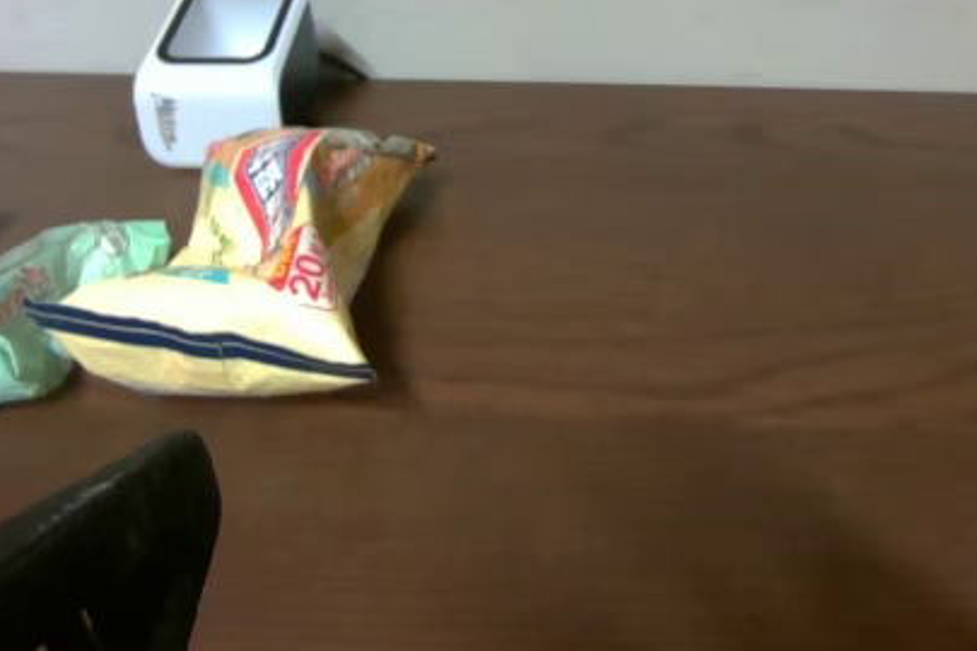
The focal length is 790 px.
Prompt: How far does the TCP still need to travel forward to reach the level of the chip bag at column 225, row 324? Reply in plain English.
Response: The approach-axis offset between the TCP and the chip bag at column 225, row 324 is 17.2 cm.

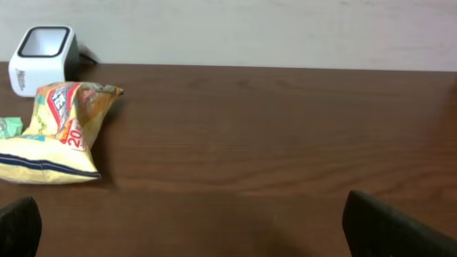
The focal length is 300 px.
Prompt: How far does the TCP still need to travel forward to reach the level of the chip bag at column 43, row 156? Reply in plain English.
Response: The approach-axis offset between the TCP and the chip bag at column 43, row 156 is 17.2 cm.

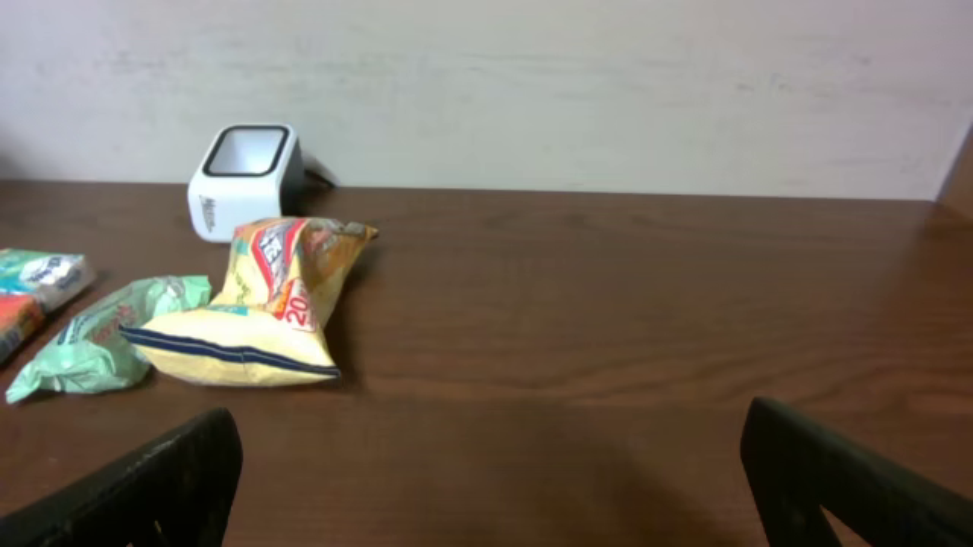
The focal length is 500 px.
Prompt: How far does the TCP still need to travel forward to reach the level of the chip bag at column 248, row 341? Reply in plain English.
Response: The approach-axis offset between the TCP and the chip bag at column 248, row 341 is 17.2 cm.

